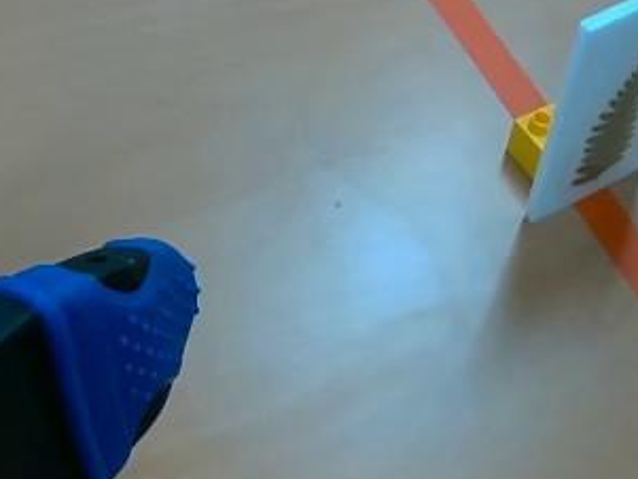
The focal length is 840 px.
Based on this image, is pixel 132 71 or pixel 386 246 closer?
pixel 386 246

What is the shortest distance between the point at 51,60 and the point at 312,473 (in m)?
0.204

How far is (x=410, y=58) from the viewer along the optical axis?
0.371 metres

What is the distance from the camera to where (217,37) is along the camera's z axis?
372mm

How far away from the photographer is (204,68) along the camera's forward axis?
362 mm

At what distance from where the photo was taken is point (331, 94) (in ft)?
1.176

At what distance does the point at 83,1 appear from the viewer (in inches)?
14.92

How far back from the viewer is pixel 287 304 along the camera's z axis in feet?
1.008

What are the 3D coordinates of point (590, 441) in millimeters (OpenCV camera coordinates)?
(95, 71, 283)

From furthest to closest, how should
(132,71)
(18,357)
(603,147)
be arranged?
(132,71)
(603,147)
(18,357)

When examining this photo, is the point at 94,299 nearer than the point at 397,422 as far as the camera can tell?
Yes

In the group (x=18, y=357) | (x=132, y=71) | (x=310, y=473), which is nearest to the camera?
(x=18, y=357)

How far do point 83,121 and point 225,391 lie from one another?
12.8 centimetres

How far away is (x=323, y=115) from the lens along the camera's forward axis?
13.86 inches

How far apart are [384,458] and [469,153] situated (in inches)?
5.29

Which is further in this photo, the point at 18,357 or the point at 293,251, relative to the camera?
the point at 293,251

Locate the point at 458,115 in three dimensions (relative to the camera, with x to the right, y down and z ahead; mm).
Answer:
(60, -53, 355)

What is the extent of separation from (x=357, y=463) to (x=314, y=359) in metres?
0.040

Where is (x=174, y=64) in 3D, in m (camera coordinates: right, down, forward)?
(-0.060, -0.074, 0.363)

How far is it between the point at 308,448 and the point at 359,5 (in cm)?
20.8

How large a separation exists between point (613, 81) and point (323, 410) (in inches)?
5.89

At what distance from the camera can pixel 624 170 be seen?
33.6 centimetres

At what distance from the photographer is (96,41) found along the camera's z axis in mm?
368
